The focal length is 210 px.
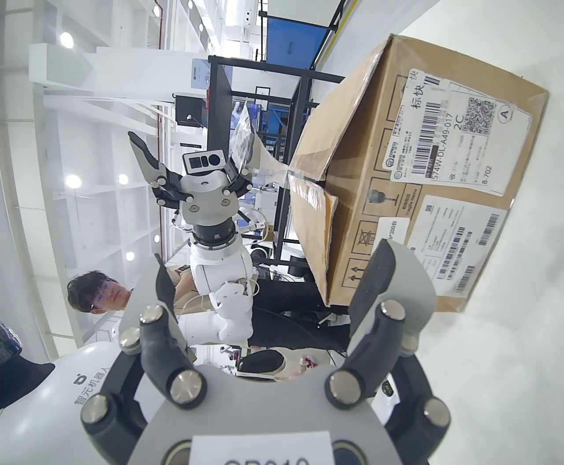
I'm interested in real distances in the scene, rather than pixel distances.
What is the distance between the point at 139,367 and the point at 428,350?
0.33 meters

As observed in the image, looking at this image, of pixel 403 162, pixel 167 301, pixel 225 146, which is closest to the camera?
pixel 167 301

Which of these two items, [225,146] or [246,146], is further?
[225,146]

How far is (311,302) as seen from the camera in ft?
3.30

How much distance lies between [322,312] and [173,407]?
1056 mm

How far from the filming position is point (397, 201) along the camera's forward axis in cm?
19.5

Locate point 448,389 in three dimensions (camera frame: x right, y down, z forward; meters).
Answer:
(0.195, 0.186, 0.232)

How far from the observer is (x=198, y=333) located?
57.3 centimetres

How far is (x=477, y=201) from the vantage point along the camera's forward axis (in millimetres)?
196

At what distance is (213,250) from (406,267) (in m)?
0.26

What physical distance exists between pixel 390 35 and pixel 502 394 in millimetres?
324

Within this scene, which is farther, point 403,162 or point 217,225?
point 217,225

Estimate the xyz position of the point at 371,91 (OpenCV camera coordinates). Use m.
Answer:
(0.078, -0.117, 0.177)

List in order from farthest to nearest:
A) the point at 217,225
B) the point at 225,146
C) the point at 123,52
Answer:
the point at 123,52, the point at 225,146, the point at 217,225

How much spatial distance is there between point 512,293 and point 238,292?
345 mm

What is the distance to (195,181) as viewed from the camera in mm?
258

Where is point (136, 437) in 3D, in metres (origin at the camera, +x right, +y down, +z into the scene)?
(-0.040, 0.058, 0.054)

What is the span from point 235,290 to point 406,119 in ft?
1.07

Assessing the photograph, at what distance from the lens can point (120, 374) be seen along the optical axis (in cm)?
6.7

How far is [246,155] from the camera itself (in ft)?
0.74

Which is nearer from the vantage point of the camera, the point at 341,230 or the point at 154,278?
the point at 154,278

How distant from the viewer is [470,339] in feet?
0.71

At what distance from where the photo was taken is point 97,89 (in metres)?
3.25
